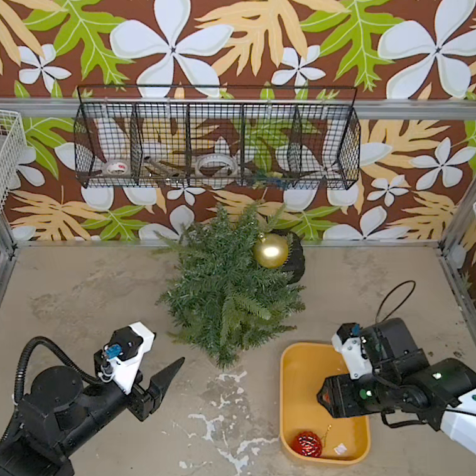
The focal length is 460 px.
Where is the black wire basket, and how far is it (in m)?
(276, 137), 0.991 m
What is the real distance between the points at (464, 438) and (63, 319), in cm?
84.3
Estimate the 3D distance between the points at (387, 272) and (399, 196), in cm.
19.2
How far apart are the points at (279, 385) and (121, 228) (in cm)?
61.5
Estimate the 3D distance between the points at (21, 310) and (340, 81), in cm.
86.5
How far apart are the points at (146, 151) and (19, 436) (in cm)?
67.0
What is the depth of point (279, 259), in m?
0.752
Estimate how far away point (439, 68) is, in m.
0.906
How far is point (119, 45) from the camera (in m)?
0.865
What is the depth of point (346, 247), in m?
1.257
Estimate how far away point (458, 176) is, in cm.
110.7
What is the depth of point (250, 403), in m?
0.948
